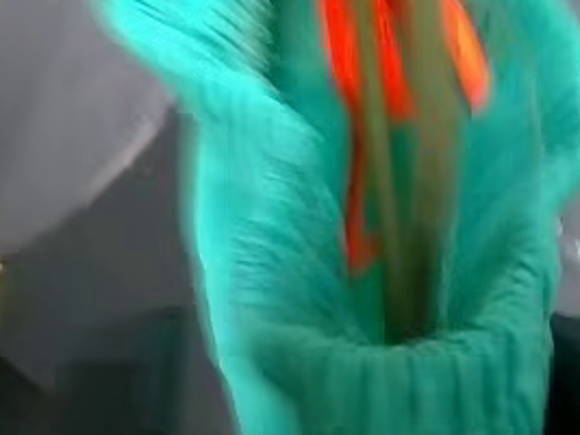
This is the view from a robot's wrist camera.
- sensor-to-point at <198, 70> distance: 10.5 cm
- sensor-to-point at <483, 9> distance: 10.9 cm
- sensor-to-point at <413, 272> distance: 9.4 cm
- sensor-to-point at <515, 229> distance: 8.9 cm
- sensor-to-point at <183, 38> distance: 10.8 cm
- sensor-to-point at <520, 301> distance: 8.0 cm
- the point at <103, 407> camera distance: 7.2 cm
